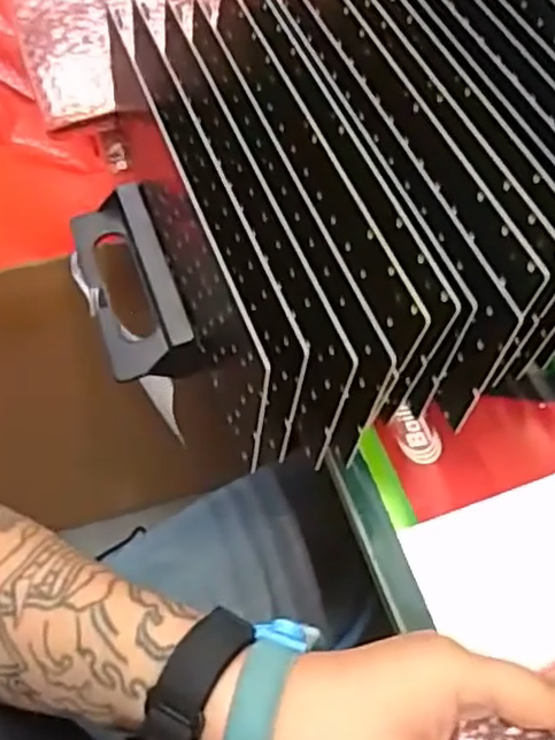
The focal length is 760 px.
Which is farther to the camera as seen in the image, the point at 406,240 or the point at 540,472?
the point at 540,472

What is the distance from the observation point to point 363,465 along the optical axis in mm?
405

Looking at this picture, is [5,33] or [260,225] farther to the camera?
[5,33]

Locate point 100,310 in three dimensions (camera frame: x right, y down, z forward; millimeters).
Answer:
(-107, -36, 465)

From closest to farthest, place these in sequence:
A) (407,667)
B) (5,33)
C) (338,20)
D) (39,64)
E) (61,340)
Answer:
(407,667) < (338,20) < (39,64) < (61,340) < (5,33)

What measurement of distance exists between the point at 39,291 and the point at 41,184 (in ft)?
0.878

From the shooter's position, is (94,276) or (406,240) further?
(94,276)

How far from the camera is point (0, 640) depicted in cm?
33.9

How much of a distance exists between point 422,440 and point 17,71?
85.8cm

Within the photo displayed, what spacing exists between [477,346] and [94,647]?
0.216m

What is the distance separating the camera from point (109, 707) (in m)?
0.326

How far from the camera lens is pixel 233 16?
1.535ft

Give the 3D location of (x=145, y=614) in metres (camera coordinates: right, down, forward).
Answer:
(-0.057, 0.105, 0.330)

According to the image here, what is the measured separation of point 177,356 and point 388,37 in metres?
0.220

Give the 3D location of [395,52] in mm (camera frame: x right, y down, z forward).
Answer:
(67, -179, 426)

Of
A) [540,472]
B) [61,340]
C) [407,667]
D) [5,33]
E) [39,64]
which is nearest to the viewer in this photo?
[407,667]

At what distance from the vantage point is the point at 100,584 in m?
0.347

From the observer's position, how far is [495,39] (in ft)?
1.403

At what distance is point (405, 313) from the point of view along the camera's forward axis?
1.113ft

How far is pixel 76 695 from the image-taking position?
0.332 m

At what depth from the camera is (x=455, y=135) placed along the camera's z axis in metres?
0.385

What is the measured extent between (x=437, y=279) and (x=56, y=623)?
226mm
